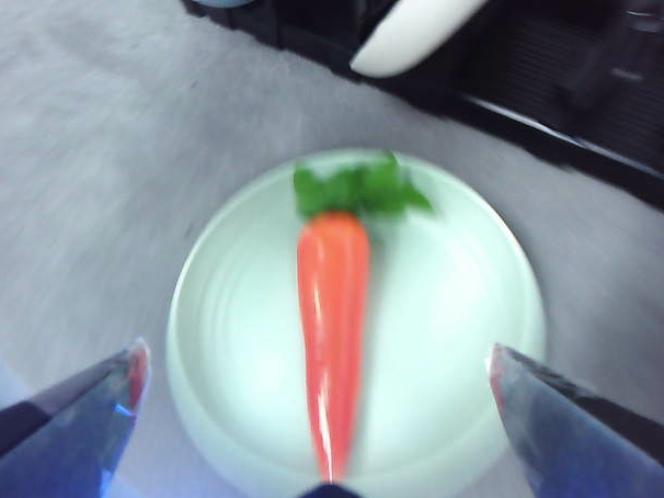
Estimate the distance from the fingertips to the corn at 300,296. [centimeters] I can't tell, because I don't see any corn.
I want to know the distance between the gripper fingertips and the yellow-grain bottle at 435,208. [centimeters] I don't see any yellow-grain bottle in this image.
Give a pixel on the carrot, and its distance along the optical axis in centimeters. 331,324, 26.3 centimetres
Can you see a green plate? yes
